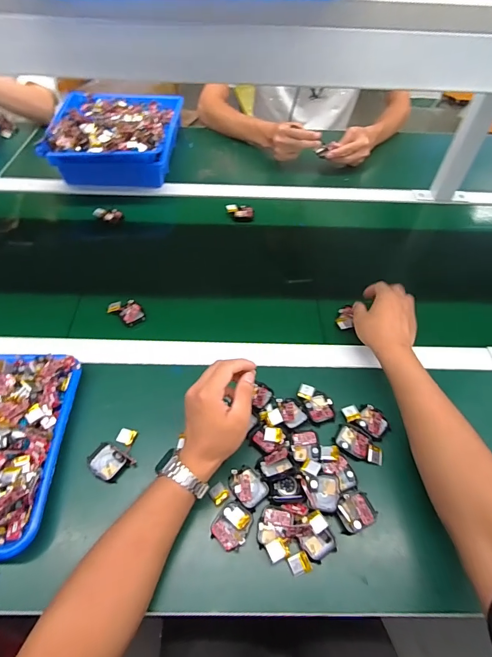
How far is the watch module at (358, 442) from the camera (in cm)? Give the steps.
Opposite edges: (338, 432), (382, 463)
Real span ≈ 7.2 cm
Apparent span = √((382 − 338)² + (463 − 432)²) = 54 px
Focal length ≈ 370 px
Depth = focal length × real span / apparent span = 370 × 7.2 / 54 = 49.3 cm
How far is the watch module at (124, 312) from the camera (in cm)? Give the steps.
Opposite edges: (106, 313), (145, 313)
Real span ≈ 6.3 cm
Apparent span = 145 − 106 = 39 px
Depth = focal length × real span / apparent span = 370 × 6.3 / 39 = 59.8 cm
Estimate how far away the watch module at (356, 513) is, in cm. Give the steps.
Opposite edges: (346, 493), (364, 529)
Real span ≈ 4.7 cm
Apparent span = √((364 − 346)² + (529 − 493)²) = 40 px
Depth = focal length × real span / apparent span = 370 × 4.7 / 40 = 43.5 cm
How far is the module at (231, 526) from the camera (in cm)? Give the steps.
Opposite edges: (248, 511), (220, 545)
Real span ≈ 5.1 cm
Apparent span = √((248 − 220)² + (545 − 511)²) = 44 px
Depth = focal length × real span / apparent span = 370 × 5.1 / 44 = 42.9 cm
